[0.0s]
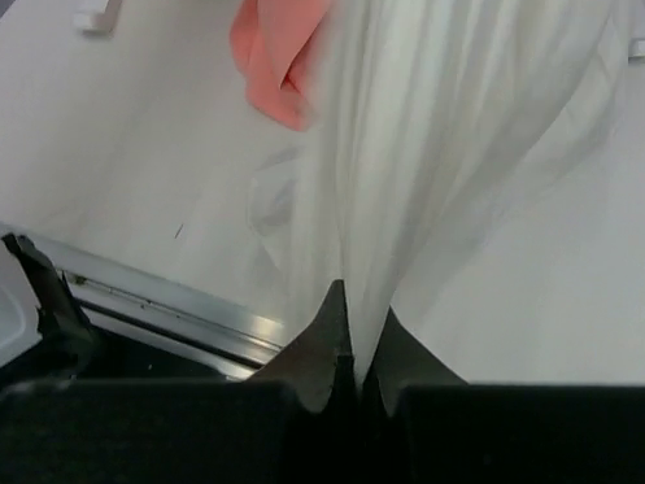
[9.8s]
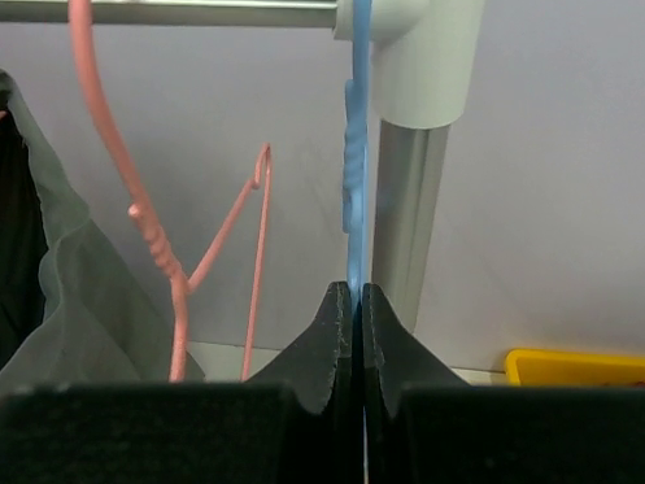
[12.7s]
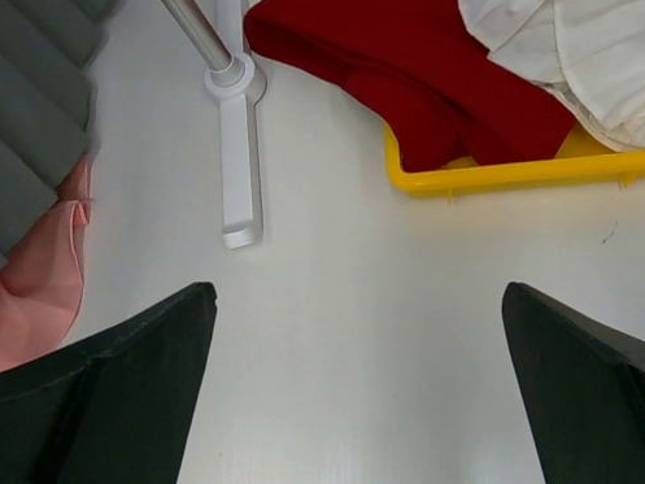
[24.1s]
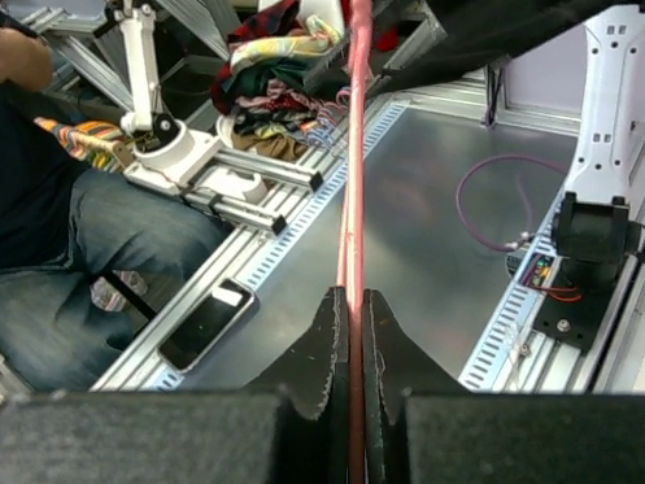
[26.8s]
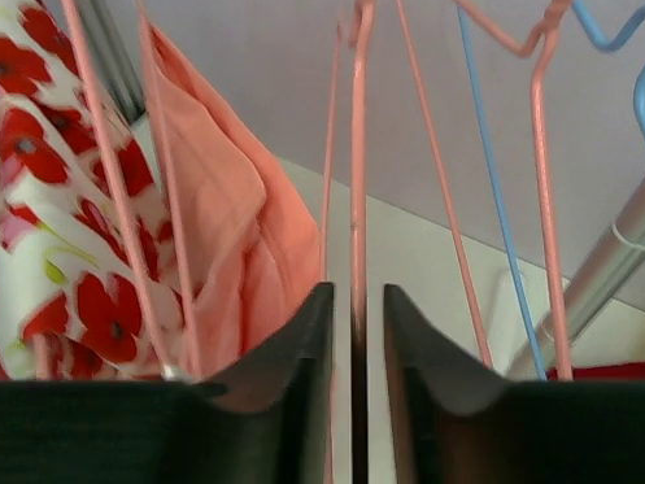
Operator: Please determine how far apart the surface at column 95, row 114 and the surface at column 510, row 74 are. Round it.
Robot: 33 centimeters or so.
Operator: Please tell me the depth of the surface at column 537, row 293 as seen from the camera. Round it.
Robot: 59 centimeters from the camera.
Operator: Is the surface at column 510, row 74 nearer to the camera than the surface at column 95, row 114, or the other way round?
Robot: It looks like the surface at column 95, row 114 is nearer.
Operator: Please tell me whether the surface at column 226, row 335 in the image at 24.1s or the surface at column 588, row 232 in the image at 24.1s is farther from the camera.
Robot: The surface at column 226, row 335 in the image at 24.1s is farther.
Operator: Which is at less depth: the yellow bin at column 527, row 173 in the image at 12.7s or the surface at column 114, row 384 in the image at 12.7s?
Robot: The surface at column 114, row 384 in the image at 12.7s, it seems.
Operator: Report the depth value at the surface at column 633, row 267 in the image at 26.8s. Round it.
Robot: 22 centimeters, roughly.
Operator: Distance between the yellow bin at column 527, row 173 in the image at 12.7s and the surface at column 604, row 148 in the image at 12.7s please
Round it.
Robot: approx 9 centimeters
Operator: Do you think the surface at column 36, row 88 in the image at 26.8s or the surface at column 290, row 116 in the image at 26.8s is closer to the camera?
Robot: The surface at column 36, row 88 in the image at 26.8s is nearer the lens.
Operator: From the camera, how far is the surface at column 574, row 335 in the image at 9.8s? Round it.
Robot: I'd estimate 57 centimeters.
